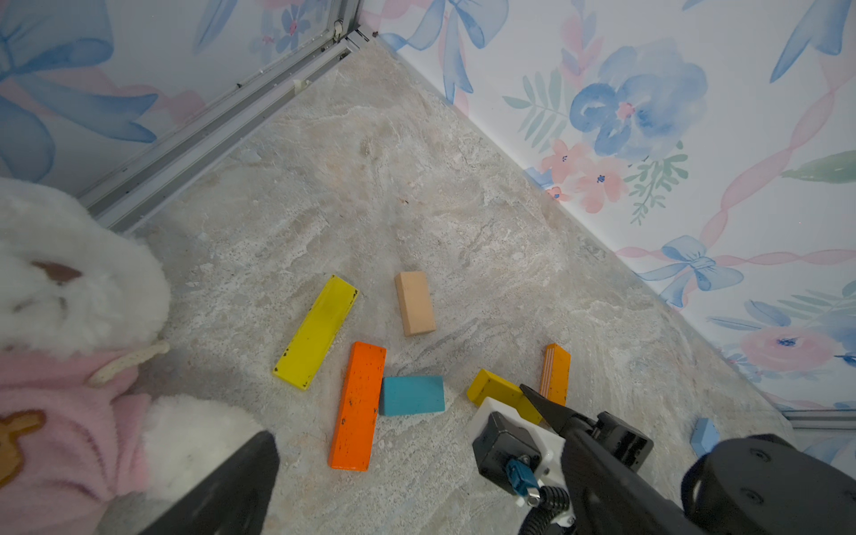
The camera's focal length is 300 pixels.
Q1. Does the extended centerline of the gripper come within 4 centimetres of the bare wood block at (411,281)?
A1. no

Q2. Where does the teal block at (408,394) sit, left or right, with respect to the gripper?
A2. left

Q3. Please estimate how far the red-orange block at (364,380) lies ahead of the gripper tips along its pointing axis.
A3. about 12.3 centimetres

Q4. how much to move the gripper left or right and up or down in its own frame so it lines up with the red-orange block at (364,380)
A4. 4.9 centimetres left and 10.1 centimetres down

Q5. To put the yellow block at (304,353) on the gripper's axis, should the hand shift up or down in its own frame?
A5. down

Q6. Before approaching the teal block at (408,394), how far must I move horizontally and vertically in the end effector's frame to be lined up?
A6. 1.2 centimetres left and 12.1 centimetres down

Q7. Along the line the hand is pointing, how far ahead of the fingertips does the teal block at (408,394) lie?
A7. about 12.7 centimetres

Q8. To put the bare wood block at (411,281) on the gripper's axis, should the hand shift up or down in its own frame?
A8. down

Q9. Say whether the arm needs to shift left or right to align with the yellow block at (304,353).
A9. left

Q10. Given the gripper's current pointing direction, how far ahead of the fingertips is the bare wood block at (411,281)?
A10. about 20.2 centimetres

